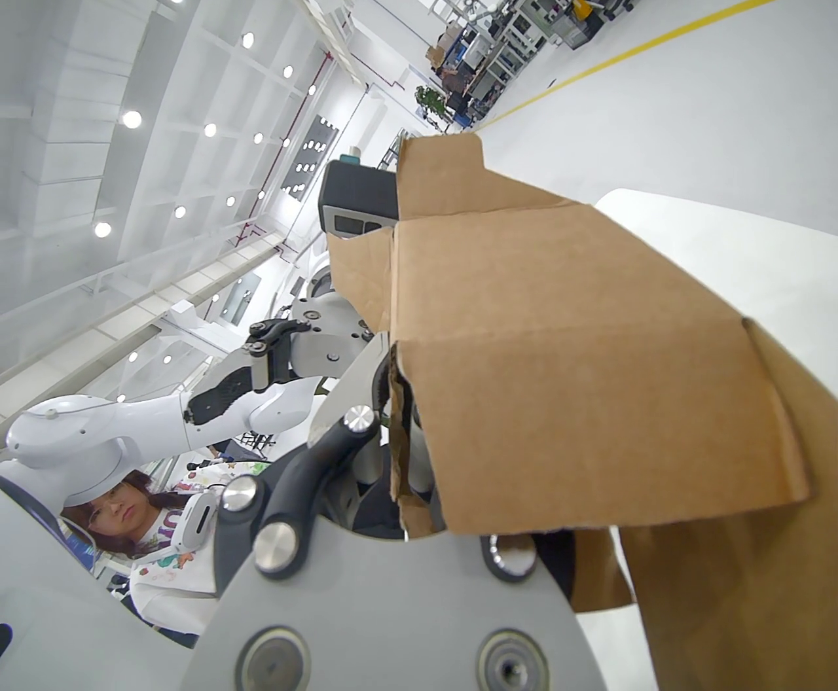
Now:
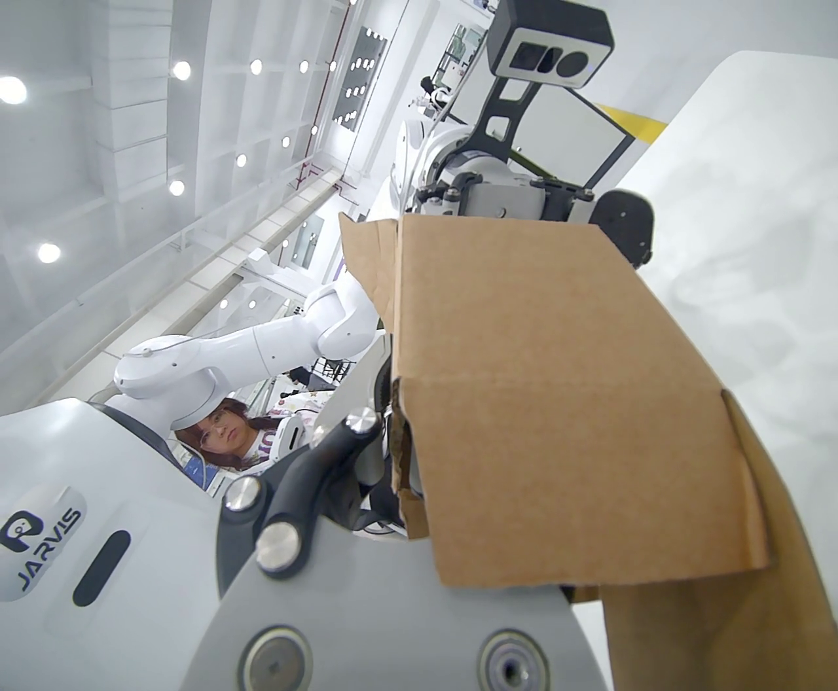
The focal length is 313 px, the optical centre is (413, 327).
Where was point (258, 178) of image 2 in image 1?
[196, 231]
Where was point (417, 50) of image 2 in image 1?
[365, 143]
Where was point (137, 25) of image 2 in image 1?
[94, 70]
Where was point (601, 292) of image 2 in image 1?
moved
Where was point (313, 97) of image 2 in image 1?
[263, 166]
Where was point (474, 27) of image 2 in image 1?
[414, 132]
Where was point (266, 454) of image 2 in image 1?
[167, 538]
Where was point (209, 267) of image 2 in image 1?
[122, 316]
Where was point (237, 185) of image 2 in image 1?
[171, 235]
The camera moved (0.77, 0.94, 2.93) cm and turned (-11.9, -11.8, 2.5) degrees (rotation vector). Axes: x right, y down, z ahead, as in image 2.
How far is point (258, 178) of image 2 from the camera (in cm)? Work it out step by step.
Same point in image 1: (196, 231)
Lens distortion: small
With the camera's turn undone = (196, 231) rotated by (11.9, 11.8, -2.5) degrees = (263, 178)
Disparity in x = 263 - 258 = 5 px, too small to triangulate
Estimated depth ≈ 555.7 cm
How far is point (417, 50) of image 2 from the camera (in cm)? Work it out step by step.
Same point in image 1: (365, 143)
Lens distortion: too large to triangulate
Estimated depth ≈ 492.4 cm
